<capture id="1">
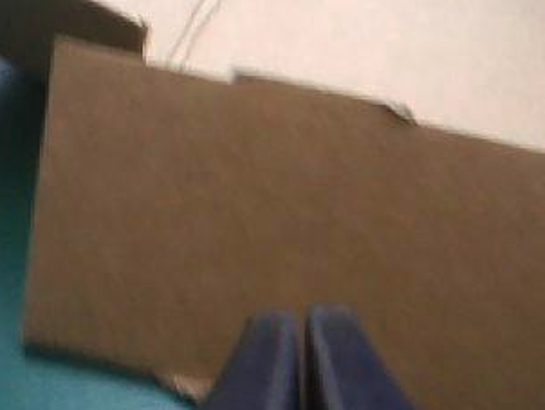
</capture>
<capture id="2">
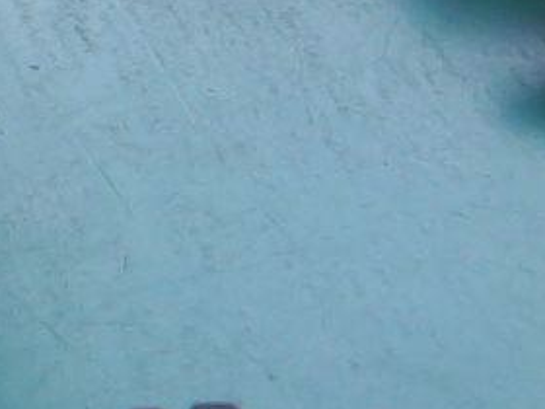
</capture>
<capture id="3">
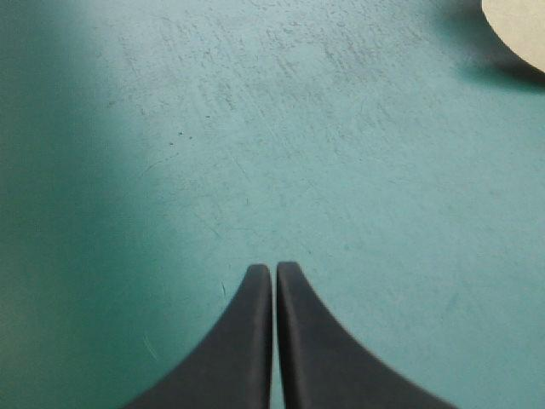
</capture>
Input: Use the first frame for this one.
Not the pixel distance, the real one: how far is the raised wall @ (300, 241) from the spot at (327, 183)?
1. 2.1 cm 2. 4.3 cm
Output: 1.
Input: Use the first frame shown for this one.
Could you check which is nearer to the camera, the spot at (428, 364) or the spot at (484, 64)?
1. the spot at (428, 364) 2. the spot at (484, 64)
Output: 1.
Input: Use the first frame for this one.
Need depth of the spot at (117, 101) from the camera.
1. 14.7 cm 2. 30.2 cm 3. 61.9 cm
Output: 2.
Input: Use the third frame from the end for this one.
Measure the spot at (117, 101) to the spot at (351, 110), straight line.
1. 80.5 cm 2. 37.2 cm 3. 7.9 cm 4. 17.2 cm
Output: 3.
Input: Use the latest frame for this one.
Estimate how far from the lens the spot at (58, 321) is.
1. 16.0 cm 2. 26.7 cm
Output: 2.
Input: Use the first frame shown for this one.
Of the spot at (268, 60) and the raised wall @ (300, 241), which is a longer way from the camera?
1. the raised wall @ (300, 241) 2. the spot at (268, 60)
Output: 2.
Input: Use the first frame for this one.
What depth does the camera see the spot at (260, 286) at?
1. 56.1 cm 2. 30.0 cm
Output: 2.
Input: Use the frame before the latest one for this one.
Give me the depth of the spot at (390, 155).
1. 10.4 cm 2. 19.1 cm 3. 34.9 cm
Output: 3.
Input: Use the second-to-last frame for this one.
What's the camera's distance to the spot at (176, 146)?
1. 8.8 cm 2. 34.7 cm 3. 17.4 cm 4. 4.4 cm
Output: 2.
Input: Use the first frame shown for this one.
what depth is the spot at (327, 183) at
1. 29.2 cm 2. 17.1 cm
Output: 1.
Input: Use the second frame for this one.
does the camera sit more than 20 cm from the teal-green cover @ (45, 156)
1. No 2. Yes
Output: 2.
